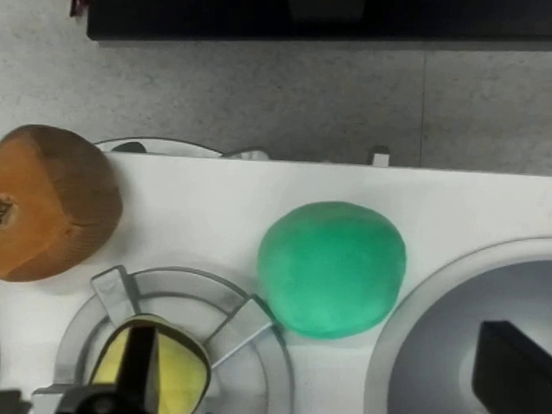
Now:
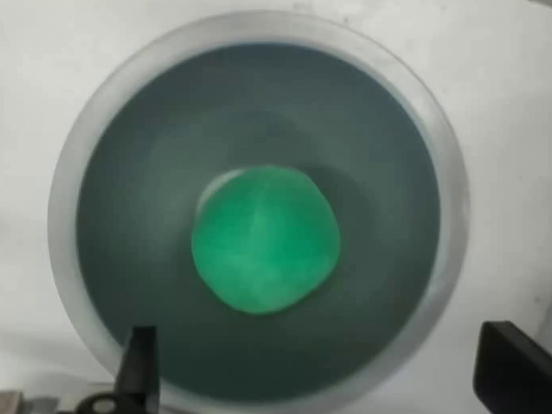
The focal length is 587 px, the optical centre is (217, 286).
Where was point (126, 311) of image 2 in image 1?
out of view
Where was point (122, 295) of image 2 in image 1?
out of view
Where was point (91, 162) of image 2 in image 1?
[399, 383]
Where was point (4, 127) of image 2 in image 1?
[327, 366]
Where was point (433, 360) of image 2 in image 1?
out of view
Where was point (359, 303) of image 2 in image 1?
out of view
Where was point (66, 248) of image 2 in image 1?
out of view
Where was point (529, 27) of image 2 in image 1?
out of view
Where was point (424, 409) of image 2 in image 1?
out of view
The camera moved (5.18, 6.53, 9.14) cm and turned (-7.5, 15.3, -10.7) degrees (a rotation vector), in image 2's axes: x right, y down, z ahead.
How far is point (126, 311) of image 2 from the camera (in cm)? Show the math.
Match in image 1: out of view, so can't triangulate
Depth ≈ 23.4 cm
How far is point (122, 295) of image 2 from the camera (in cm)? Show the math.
Match in image 1: out of view, so can't triangulate
Depth ≈ 23.3 cm
